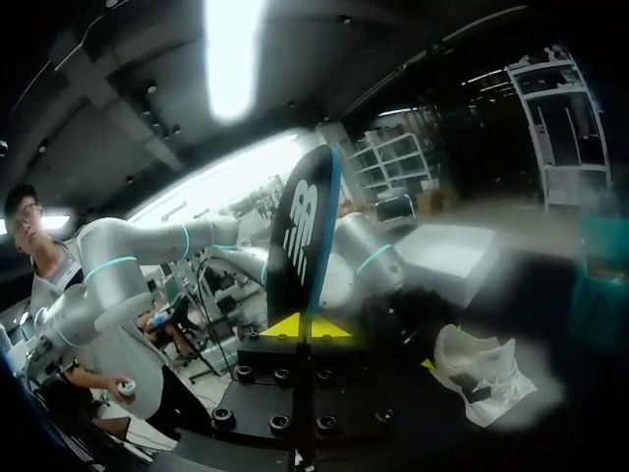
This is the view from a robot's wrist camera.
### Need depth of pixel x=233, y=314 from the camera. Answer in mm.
Roughly 2174 mm from the viewpoint.

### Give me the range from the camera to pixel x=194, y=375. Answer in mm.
1648 mm.

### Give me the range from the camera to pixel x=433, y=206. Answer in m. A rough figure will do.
2.98 m or so.

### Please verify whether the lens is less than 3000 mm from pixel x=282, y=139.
no

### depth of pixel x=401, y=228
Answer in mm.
Approximately 1709 mm.

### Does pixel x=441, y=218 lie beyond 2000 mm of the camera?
yes

